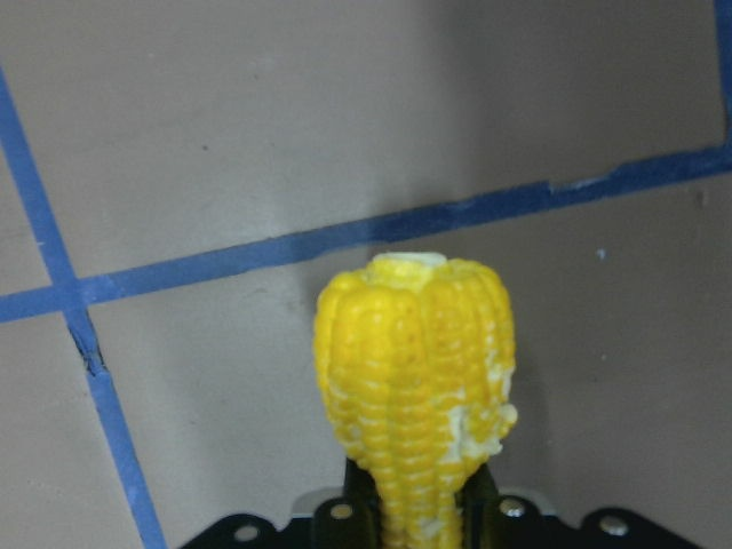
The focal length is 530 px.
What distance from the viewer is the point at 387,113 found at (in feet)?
0.572

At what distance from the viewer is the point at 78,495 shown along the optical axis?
216mm

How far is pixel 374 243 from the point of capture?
18.5cm

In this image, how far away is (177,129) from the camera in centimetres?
17.9

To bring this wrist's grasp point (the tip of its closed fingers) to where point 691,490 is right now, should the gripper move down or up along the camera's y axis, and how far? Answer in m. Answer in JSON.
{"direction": "down", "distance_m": 0.024}

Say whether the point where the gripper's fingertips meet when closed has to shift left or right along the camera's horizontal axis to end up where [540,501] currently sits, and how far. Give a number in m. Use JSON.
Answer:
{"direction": "right", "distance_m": 0.027}

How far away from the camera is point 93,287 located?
0.195m

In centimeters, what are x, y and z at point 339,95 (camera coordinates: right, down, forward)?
(-1.0, -5.9, 17.4)

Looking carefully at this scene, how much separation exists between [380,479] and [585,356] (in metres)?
0.101

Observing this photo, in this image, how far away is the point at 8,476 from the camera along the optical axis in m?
0.216

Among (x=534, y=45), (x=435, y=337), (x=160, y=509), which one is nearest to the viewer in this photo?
(x=435, y=337)

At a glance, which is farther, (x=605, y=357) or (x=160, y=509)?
(x=160, y=509)

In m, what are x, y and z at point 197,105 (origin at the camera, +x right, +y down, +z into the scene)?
(-0.057, -0.057, 0.177)

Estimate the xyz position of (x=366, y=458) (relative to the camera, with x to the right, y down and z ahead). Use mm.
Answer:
(-1, 43, 127)

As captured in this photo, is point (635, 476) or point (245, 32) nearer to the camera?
point (245, 32)

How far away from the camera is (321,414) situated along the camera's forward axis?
20.2 cm

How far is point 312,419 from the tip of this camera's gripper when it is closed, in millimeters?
54

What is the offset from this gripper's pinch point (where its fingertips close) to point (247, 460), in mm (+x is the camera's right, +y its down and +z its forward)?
(-60, 15, 48)

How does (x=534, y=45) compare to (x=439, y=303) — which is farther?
(x=534, y=45)

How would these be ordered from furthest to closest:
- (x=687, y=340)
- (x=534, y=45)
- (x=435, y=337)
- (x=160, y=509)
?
(x=160, y=509) > (x=687, y=340) > (x=534, y=45) > (x=435, y=337)

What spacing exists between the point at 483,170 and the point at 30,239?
0.163 meters

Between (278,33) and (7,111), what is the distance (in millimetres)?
98

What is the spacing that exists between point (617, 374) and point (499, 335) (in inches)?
3.57

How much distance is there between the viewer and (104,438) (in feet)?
0.686

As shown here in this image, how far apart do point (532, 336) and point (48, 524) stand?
0.211 meters

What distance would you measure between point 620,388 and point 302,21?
6.60 inches

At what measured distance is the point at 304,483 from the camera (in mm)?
128
